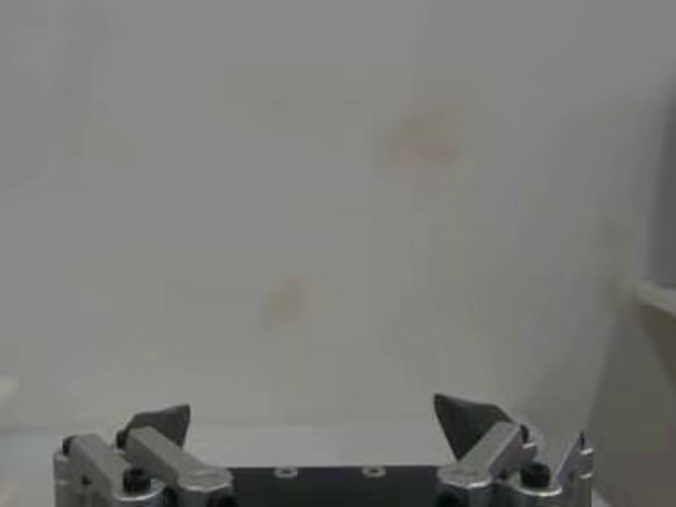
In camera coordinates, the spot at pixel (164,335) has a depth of 25in.
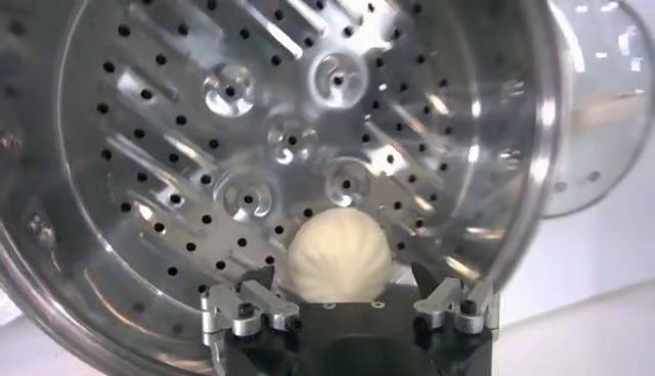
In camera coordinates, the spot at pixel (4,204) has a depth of 6in.
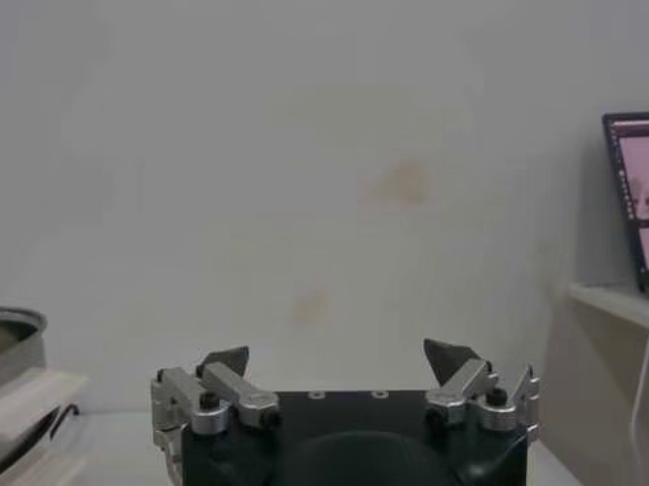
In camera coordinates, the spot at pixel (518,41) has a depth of 25in.
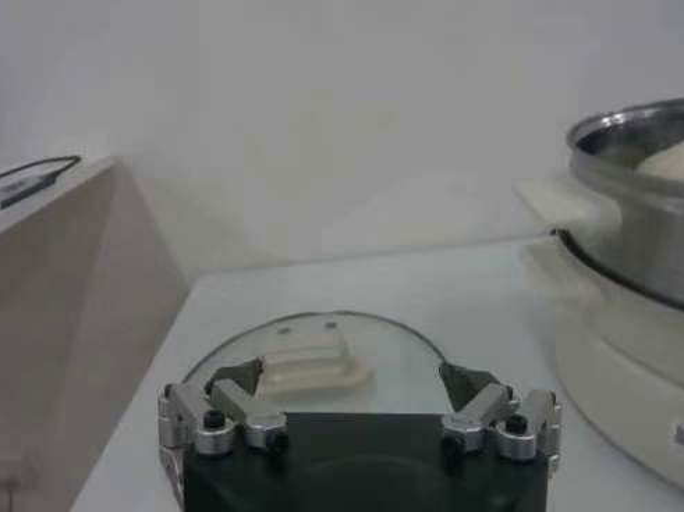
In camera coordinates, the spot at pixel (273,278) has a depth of 26in.
